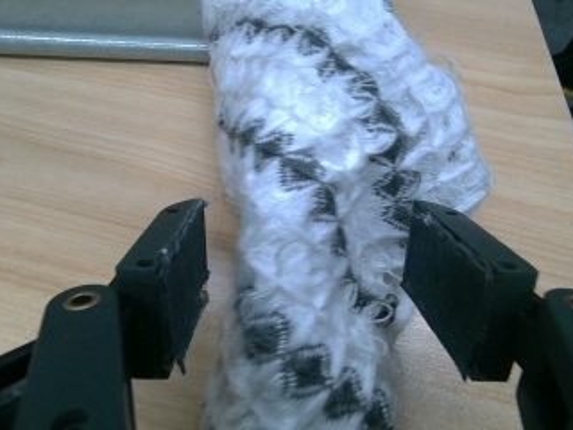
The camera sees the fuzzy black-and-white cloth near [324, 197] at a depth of 9 centimeters.
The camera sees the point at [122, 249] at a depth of 12 centimeters.
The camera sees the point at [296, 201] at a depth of 9 centimeters.
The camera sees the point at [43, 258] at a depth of 12 centimeters.
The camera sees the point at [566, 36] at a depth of 147 centimeters.
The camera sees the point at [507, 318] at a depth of 7 centimeters.
